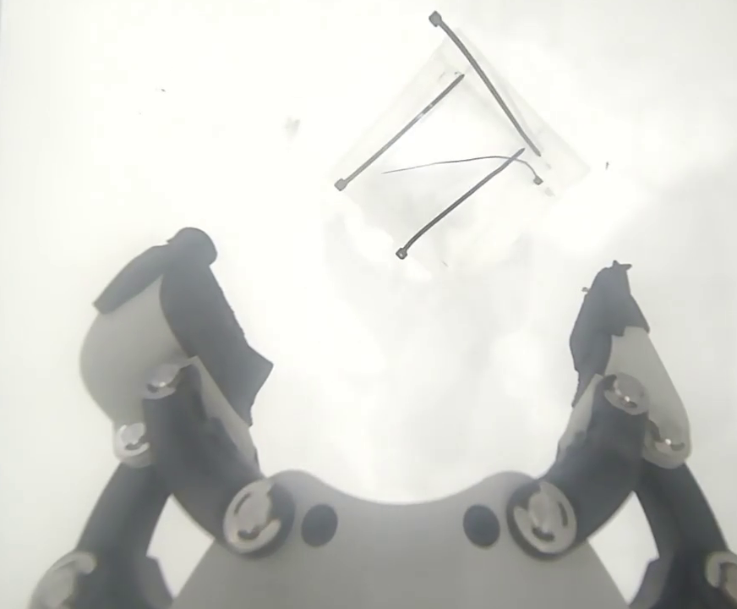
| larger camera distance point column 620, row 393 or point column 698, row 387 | Point column 698, row 387. |
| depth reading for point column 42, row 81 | 0.237m. |
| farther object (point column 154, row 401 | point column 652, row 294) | Point column 652, row 294. |
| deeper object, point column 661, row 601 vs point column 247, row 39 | Point column 247, row 39. |
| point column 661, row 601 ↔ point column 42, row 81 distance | 0.355m. |
